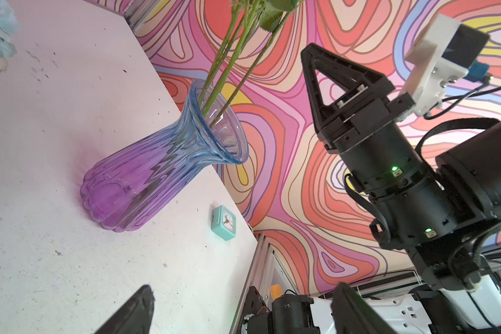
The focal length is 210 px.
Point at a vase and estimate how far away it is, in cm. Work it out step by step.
Pixel: (135, 180)
Endpoints: (99, 222), (232, 110)
Size in the image = √((232 − 99)² + (222 − 110)²) = 174 px
Actual size ≈ 22.4 cm
Depth = focal length × actual size / size in the image = 210 × 22.4 / 174 = 27.0 cm
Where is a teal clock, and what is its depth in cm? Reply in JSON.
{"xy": [223, 219], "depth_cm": 51.8}
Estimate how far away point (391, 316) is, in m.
0.371
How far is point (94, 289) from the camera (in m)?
0.264
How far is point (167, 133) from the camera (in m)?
0.250
